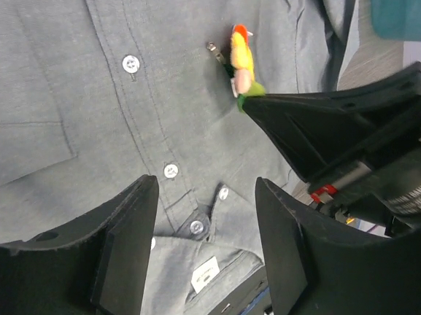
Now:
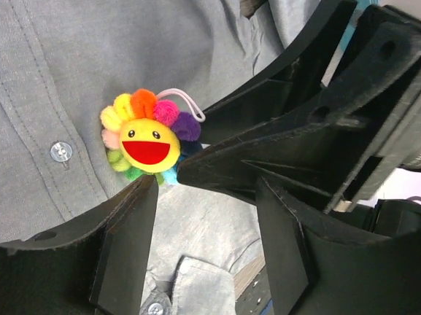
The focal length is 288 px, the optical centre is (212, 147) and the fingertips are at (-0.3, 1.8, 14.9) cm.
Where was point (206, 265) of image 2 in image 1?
[241, 199]
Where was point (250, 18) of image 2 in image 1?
out of view
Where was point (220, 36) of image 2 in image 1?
out of view
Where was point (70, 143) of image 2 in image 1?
[138, 57]
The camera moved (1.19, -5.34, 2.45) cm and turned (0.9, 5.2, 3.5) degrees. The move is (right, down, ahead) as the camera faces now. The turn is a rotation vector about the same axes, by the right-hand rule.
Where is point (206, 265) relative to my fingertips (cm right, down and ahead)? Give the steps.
Match in image 1: (241, 199)
Lens distortion: small
Corrected for the turn = (241, 199) rotated by (-0.9, -5.2, -3.5) degrees = (218, 202)
Parallax in y = 202 - 265 = -63 px
Pixels from centre = 202 - 147 = 55 px
Depth = (focal length * move down - pixels from centre * move ahead) / parallax = (288 * (-5.34) - 55 * 2.45) / (-63) = (-1537.92 - 134.75) / (-63) = -1672.67 / (-63) = 26.6 cm
Right of the camera = (x - centre x) * depth / focal length = (206 - 212) * 26.6 / 288 = -0.6 cm
Down from the camera = (y - centre y) * depth / focal length = (265 - 147) * 26.6 / 288 = 10.9 cm
From the fingertips = (right, down, depth) - fingertips = (-0.6, 10.9, 26.6) - (-0.3, 1.8, 14.9) = (-0.3, 9.1, 11.7) cm
Is that point where the fingertips would close? no
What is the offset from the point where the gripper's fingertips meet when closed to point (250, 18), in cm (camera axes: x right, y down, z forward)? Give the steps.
Match in image 1: out of view, so can't triangulate
Depth by eye: about 27.0 cm
Right of the camera = (x - centre x) * depth / focal length = (250 - 212) * 27.0 / 288 = 3.6 cm
Down from the camera = (y - centre y) * depth / focal length = (18 - 147) * 27.0 / 288 = -12.1 cm
From the fingertips = (right, down, depth) - fingertips = (3.6, -12.1, 27.0) - (-0.3, 1.8, 14.9) = (3.9, -13.9, 12.1) cm
Is that point where the fingertips would close? no
